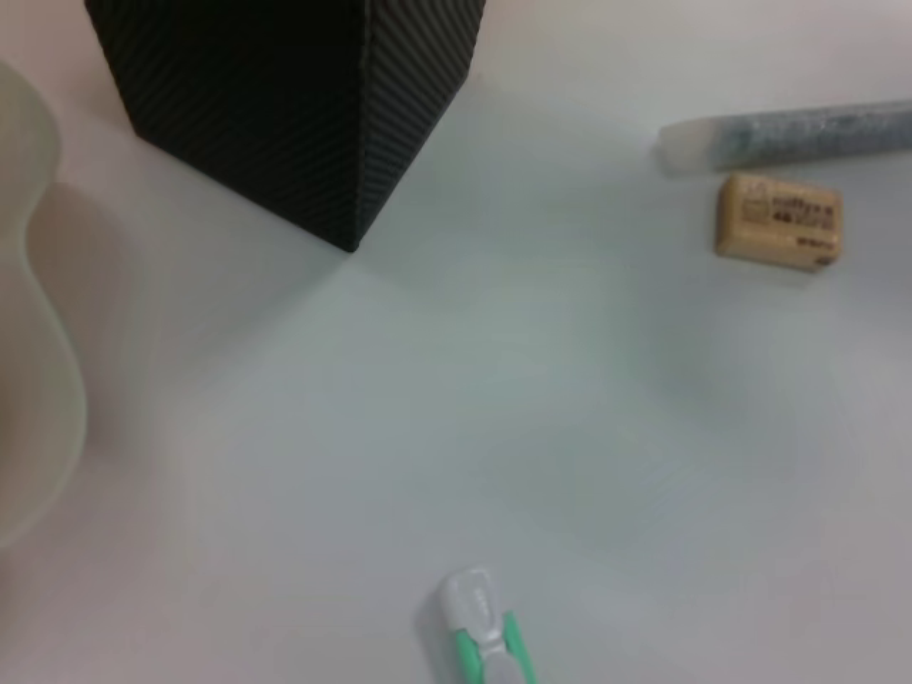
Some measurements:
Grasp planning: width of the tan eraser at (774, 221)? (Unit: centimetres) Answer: 2.4 cm
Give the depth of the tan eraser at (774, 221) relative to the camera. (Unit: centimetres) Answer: 25.5 cm
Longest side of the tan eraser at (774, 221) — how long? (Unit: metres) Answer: 0.035 m
